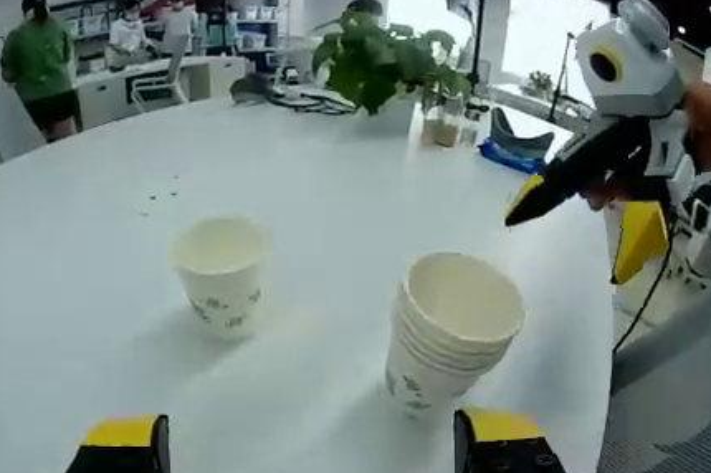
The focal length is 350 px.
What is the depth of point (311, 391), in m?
0.249
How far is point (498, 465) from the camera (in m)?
0.068
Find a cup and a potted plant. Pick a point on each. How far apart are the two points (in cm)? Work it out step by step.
Cup: pixel (217, 258), depth ≈ 24.8 cm
Potted plant: pixel (389, 68), depth ≈ 67.6 cm
Difference across the image ≈ 47.8 cm
Depth difference = 67.6 - 24.8 = 42.8 cm
Straight-line distance = √(difference across the image² + depth difference²) = √(47.8² + 42.8²) = 64.2 cm
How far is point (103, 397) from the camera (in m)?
0.221
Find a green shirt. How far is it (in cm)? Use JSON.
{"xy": [40, 80], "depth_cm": 147.0}
